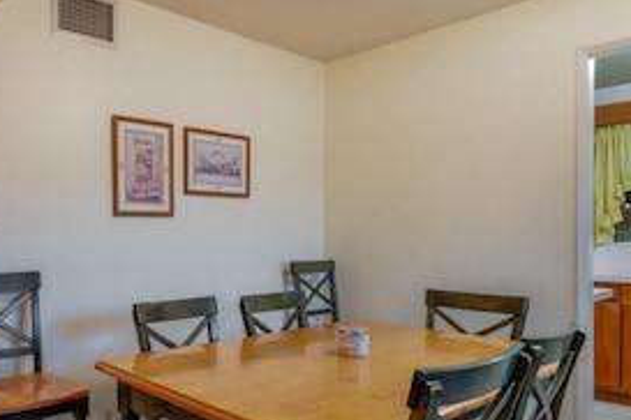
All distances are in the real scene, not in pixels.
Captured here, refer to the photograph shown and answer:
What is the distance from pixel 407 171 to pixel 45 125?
2.25 meters

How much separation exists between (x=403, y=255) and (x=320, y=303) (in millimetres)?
605

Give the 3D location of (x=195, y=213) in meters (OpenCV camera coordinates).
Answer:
(-0.71, 0.02, 3.03)

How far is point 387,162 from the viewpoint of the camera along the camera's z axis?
3.81 m

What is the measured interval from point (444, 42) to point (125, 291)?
2.38 metres

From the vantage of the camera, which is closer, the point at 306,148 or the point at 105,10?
the point at 105,10

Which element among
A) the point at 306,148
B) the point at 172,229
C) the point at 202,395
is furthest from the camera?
the point at 306,148

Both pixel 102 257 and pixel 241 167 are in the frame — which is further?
pixel 241 167

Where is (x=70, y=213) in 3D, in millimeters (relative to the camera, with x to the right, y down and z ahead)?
(-1173, 10, 2383)

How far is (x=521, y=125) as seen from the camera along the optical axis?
3411 millimetres

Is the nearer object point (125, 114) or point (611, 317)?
point (125, 114)

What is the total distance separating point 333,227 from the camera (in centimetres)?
398

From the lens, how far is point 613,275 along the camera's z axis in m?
5.30

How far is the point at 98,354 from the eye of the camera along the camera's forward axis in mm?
2450

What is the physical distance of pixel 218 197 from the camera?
3185 millimetres

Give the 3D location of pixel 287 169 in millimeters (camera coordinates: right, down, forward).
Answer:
(-244, -252, 3737)

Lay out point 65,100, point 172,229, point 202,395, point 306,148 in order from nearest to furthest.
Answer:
1. point 202,395
2. point 65,100
3. point 172,229
4. point 306,148

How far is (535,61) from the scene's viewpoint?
3402mm

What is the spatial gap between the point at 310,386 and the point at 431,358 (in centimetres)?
63

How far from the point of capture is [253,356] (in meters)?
2.01

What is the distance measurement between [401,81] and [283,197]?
1002mm

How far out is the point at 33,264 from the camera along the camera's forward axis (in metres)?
2.21

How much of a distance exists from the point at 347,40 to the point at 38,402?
2.87m
